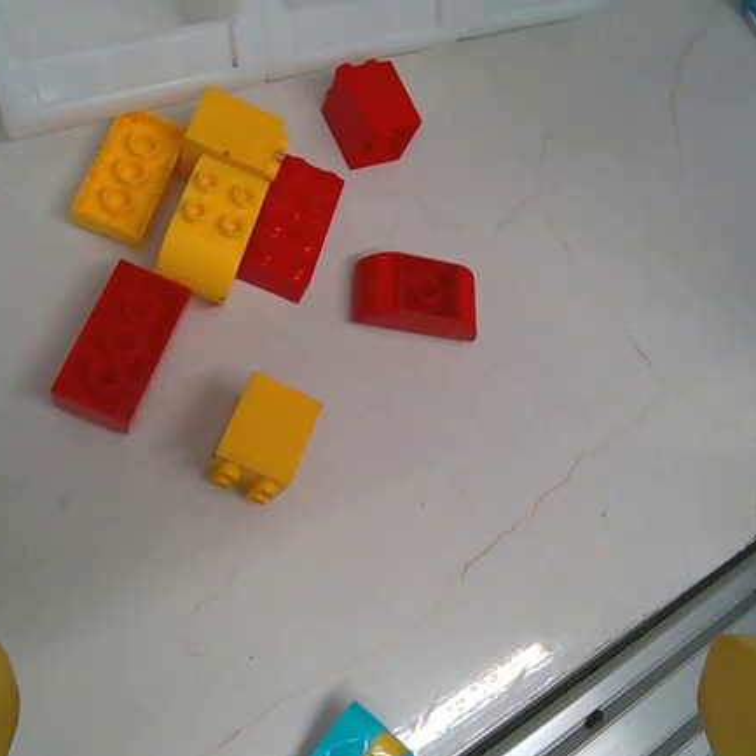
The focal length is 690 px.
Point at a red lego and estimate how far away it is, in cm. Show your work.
Location: (109, 367)
Edges: (85, 417), (153, 274)
Size in the image = √((153 - 85)² + (417 - 274)²) = 158 px
Real size ≈ 6.5 cm
Depth = focal length × real size / size in the image = 690 × 6.5 / 158 = 28.4 cm
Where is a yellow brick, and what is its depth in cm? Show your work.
Location: (128, 175)
Edges: (96, 160), (163, 190)
Size in the image = √((163 - 96)² + (190 - 160)²) = 73 px
Real size ≈ 3.1 cm
Depth = focal length × real size / size in the image = 690 × 3.1 / 73 = 29.3 cm
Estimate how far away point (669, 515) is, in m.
0.362
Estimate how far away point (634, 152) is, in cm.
43.0
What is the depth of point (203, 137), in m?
0.297
